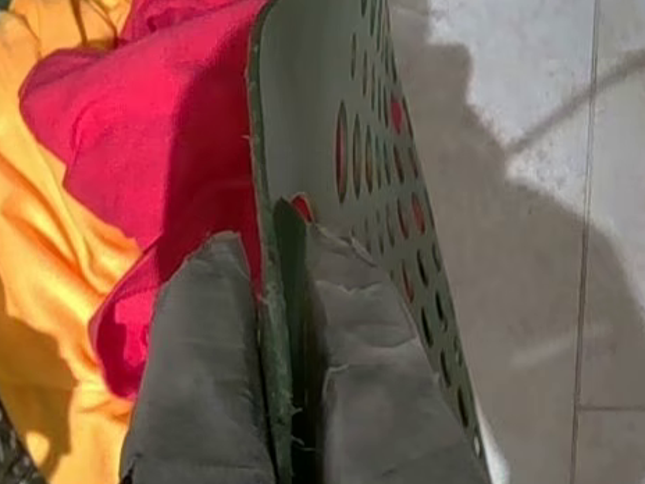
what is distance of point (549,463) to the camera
0.718 meters.

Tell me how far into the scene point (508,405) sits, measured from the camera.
0.712 meters.

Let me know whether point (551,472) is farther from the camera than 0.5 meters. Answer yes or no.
Yes.

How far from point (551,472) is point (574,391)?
0.066 meters.

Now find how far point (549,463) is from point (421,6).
0.362 meters.

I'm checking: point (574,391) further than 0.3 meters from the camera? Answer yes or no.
Yes.

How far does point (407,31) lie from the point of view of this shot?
0.677 meters.

